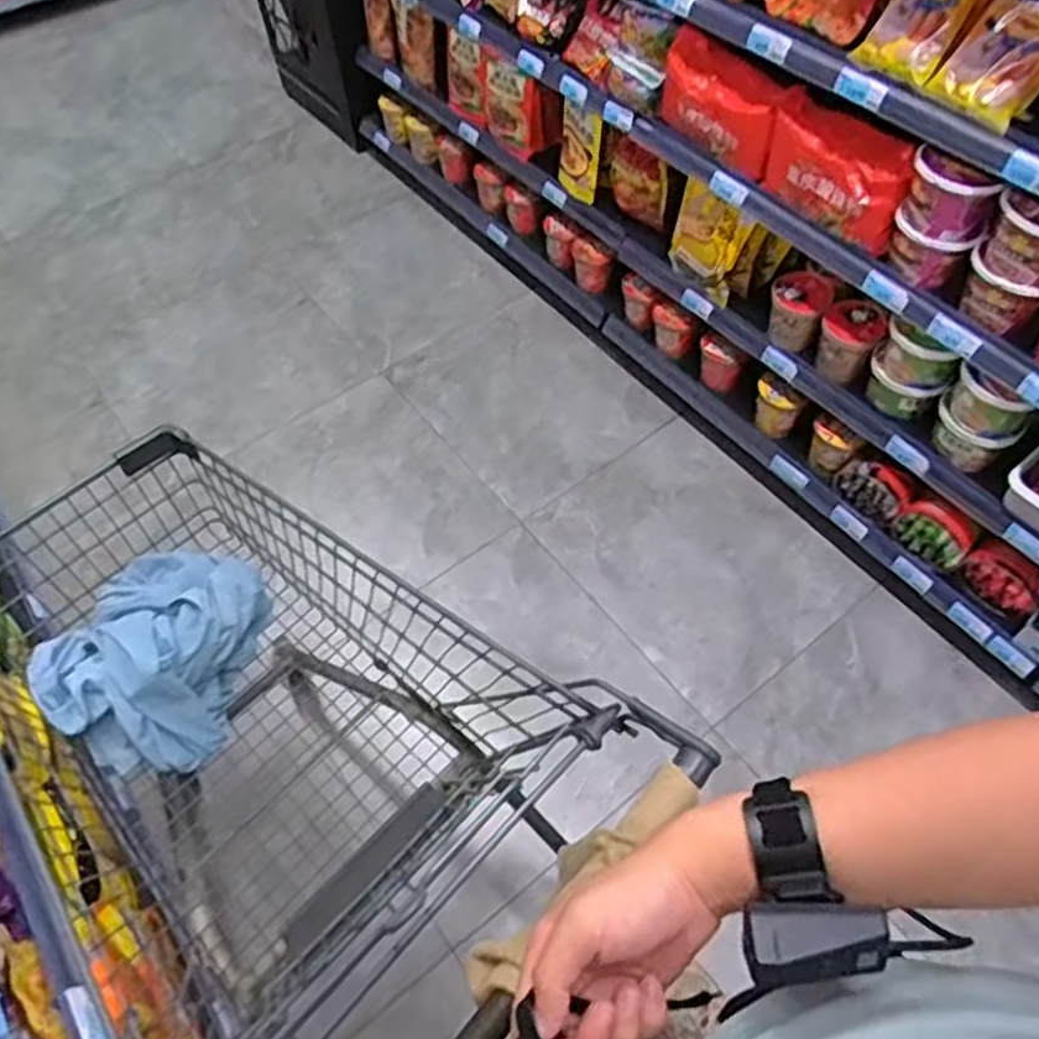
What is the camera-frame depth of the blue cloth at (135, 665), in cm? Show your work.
Edges: (29, 659), (253, 657)
True span parallel to the image plane: about 30.8 cm
Span in pixels = sqrt((253 - 29)^2 + (659 - 657)^2) = 224 px
Focal length: about 840 px
Depth = focal length * true span / span in pixels = 840 * 30.8 / 224 = 115.5 cm
